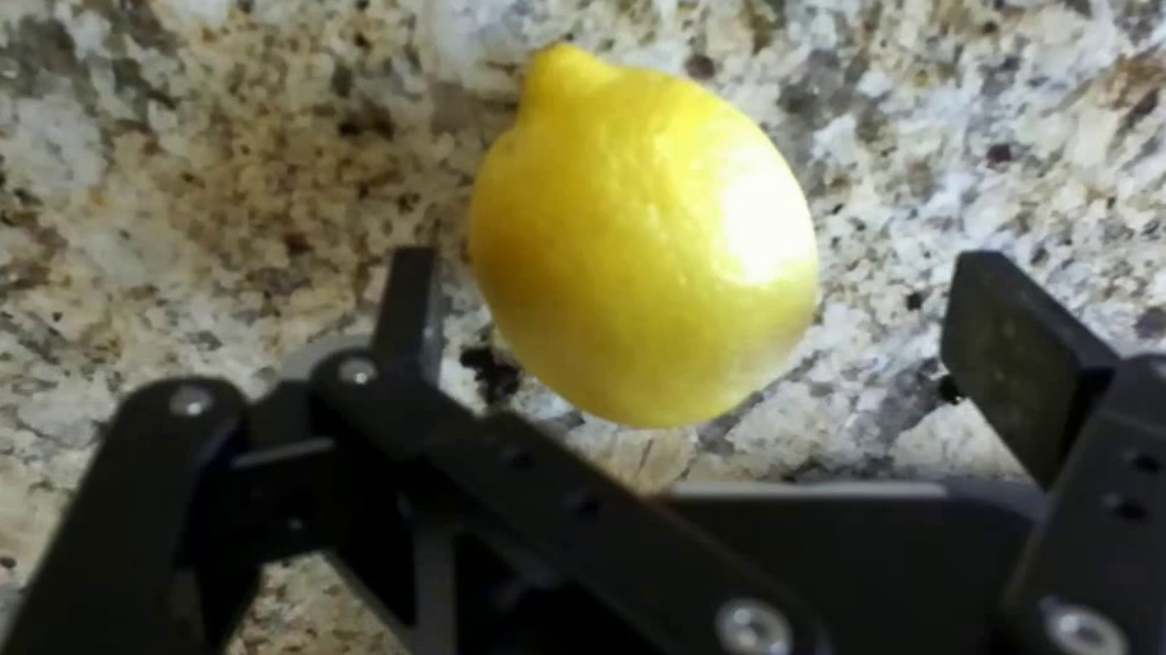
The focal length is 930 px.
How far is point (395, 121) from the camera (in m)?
0.184
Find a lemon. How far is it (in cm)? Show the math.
Pixel: (644, 236)
Edges: (481, 168), (805, 328)
Span in pixels = √((805 - 481)² + (328 - 168)²) = 361 px
Actual span ≈ 5.9 cm
Distance from the camera = focal length · actual span / span in pixels = 930 · 5.9 / 361 = 15.2 cm
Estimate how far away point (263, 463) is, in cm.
11.0
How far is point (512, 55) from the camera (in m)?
0.179
